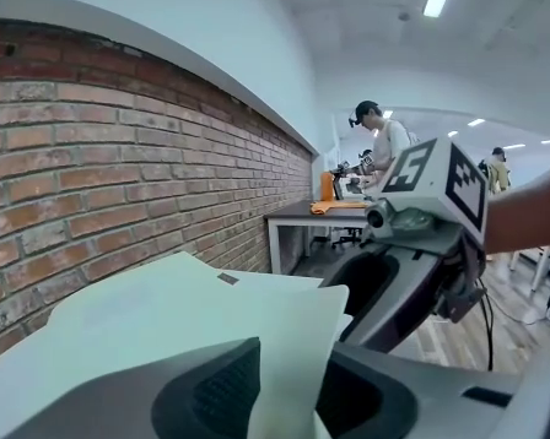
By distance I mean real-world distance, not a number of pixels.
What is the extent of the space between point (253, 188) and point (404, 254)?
3.626 ft

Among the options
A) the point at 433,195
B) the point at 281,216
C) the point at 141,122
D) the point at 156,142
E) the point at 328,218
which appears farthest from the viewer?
the point at 281,216

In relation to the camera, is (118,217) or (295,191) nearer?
(118,217)

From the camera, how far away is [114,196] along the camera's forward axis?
43.4cm

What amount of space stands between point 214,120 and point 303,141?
137.2 centimetres

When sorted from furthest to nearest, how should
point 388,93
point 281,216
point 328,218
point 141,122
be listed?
point 388,93, point 281,216, point 328,218, point 141,122

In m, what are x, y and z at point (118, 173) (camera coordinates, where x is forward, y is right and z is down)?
(0.444, -0.443, -0.146)

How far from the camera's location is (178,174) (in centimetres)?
65.3

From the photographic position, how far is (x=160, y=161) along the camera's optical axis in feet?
1.90

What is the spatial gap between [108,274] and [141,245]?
0.436 ft

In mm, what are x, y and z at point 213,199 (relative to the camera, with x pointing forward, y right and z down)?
(833, -282, -96)

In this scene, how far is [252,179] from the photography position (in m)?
1.17

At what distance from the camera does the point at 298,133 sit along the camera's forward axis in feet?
5.60

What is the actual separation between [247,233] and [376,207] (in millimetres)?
983

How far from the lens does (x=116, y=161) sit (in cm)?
43.6

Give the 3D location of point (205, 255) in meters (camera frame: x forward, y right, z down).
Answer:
(0.771, -0.304, 0.153)

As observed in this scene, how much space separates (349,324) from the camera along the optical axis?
10.8cm

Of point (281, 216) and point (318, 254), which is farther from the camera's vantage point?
point (318, 254)

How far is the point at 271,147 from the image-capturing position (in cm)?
145.6

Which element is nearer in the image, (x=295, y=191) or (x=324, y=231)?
(x=295, y=191)

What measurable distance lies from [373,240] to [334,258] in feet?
7.40

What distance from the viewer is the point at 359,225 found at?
1.06 metres

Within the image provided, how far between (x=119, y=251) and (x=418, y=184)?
0.64 meters
